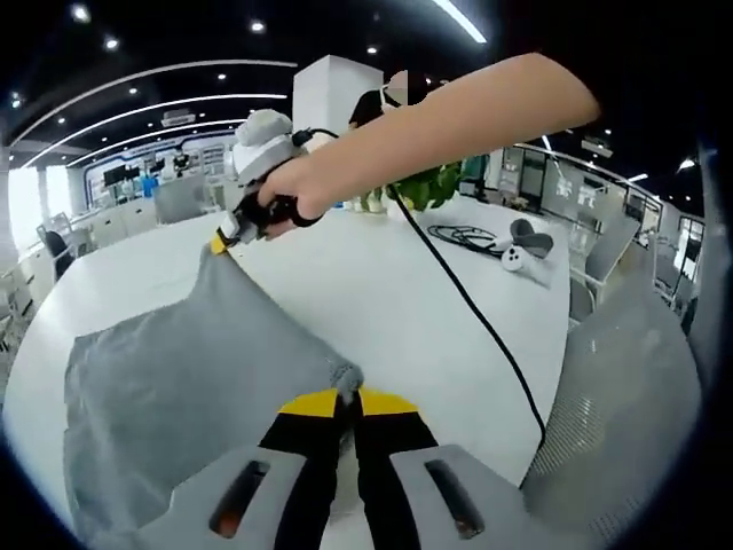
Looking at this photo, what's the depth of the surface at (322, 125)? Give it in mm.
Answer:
approx. 2860 mm
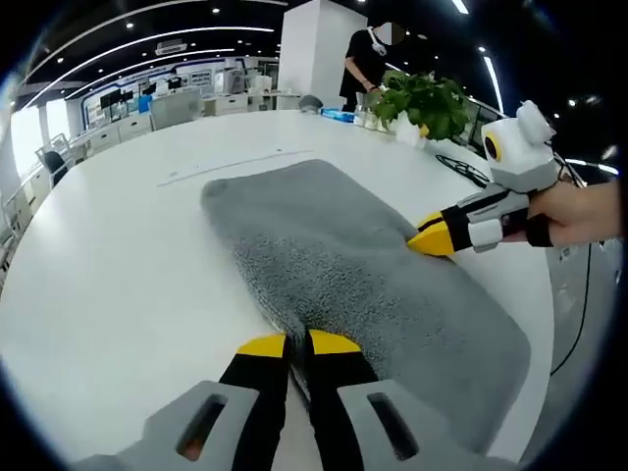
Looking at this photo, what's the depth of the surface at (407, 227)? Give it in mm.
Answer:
approx. 197 mm
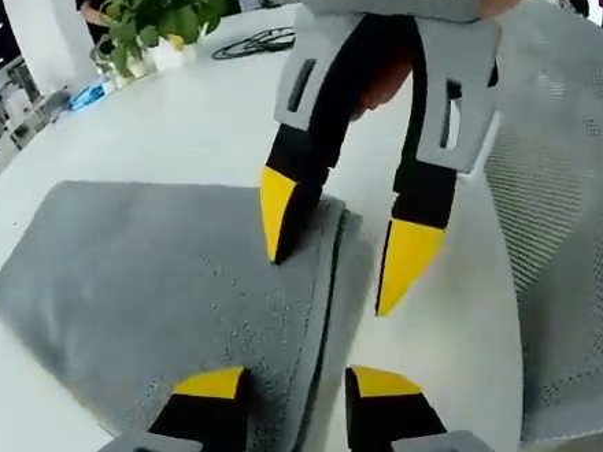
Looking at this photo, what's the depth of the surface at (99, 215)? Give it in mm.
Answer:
approx. 219 mm
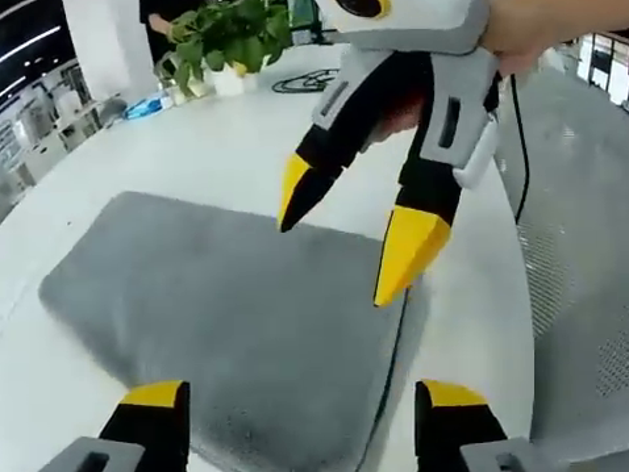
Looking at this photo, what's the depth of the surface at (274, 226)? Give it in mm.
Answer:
approx. 249 mm
